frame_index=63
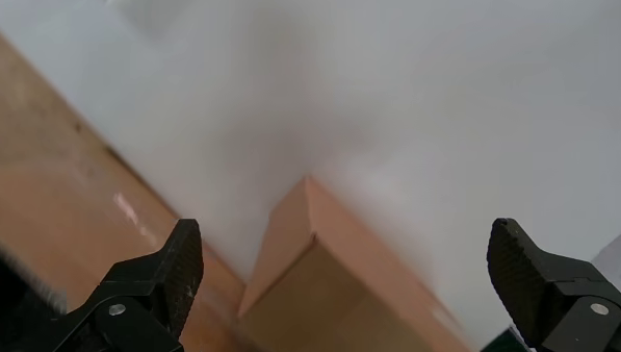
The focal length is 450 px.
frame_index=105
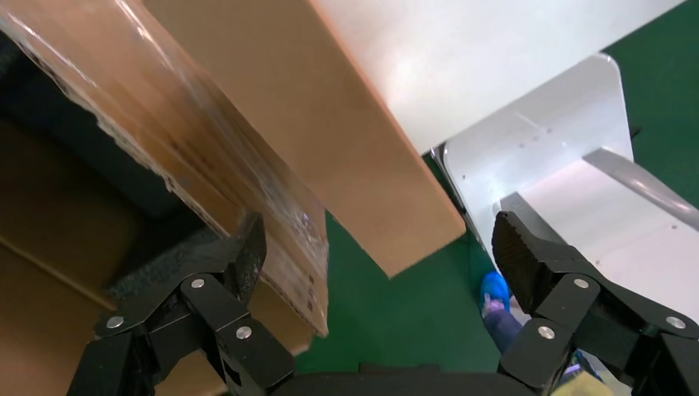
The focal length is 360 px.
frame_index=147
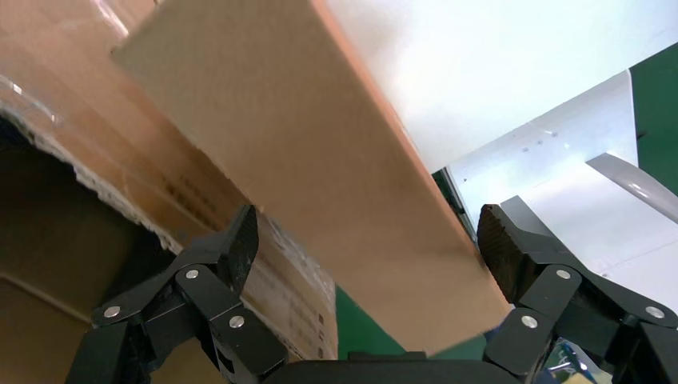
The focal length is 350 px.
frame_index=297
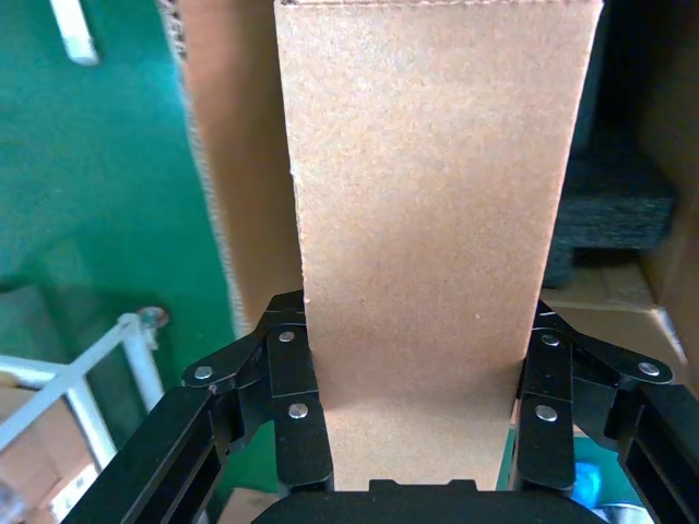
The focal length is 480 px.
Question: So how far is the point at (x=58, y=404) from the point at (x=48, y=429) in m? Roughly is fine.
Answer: 0.05 meters

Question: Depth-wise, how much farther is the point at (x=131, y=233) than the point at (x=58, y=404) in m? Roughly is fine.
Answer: 0.16 meters

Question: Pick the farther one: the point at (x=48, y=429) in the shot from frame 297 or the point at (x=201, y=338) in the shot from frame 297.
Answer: the point at (x=201, y=338) in the shot from frame 297

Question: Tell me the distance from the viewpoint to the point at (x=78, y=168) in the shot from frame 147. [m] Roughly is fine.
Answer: 0.14 meters

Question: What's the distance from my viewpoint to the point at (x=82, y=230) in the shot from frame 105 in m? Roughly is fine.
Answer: 0.45 meters

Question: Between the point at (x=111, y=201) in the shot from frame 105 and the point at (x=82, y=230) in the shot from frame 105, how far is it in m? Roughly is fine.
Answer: 0.07 meters

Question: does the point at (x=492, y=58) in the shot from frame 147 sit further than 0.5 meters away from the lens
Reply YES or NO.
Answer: NO

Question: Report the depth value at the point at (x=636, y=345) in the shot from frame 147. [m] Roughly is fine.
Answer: 0.09 meters

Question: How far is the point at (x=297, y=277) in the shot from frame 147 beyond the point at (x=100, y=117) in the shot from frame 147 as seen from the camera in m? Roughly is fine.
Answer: 0.11 meters

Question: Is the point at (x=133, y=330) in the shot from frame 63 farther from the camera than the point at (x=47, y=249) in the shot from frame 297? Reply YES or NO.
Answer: NO

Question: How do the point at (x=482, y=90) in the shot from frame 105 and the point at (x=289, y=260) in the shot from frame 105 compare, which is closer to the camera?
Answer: the point at (x=289, y=260) in the shot from frame 105

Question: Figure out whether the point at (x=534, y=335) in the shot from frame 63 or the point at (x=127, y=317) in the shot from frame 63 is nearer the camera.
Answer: the point at (x=127, y=317) in the shot from frame 63

